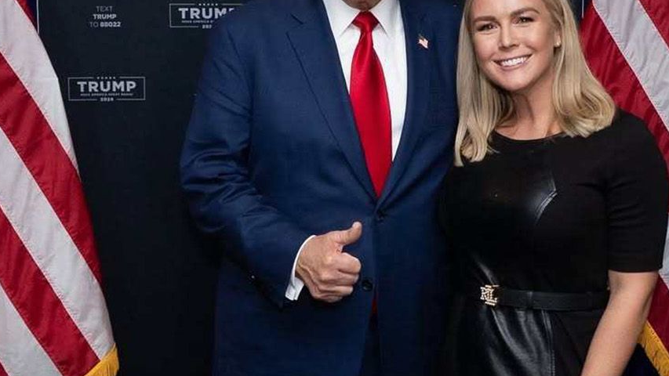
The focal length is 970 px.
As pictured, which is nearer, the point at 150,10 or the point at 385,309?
the point at 385,309

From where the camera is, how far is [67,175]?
2488mm

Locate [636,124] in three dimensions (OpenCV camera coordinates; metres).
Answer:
(0.58, -0.12, 1.87)

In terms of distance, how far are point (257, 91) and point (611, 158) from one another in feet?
2.43

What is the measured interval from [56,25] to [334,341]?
3.90ft

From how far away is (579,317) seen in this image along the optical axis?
1885 mm

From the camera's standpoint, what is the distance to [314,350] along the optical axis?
210 centimetres

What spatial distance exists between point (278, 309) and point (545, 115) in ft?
2.30

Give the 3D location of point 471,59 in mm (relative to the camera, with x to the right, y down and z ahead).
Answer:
(282, -265, 1987)

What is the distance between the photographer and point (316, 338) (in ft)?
6.89

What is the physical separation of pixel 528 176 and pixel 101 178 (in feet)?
4.26

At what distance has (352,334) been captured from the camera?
2089 mm

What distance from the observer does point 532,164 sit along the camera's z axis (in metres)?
1.85

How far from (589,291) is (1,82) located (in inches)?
60.0

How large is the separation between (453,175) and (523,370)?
400mm

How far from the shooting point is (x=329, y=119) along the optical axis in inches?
80.0

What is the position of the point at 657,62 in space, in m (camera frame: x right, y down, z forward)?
(0.84, -0.33, 2.54)

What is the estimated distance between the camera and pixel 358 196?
2.05 m

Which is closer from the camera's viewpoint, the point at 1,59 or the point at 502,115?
the point at 502,115

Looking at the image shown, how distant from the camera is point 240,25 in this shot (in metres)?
2.10
